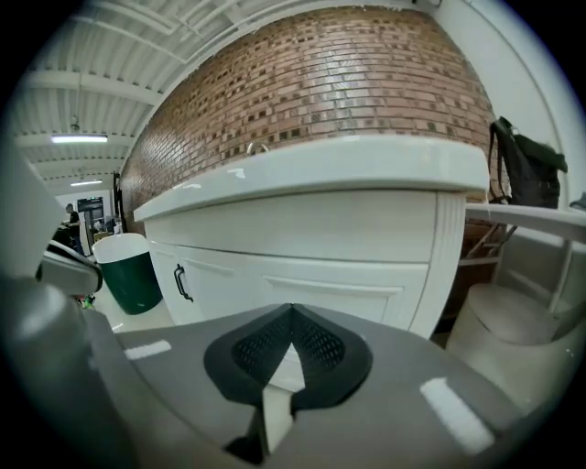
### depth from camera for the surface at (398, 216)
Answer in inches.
around 5.8 in

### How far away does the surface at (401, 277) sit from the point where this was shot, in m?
around 0.157 m

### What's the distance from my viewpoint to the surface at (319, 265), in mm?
around 197 mm

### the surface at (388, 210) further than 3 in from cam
yes

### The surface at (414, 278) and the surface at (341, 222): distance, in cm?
around 13.0 cm

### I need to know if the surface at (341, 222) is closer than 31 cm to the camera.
yes

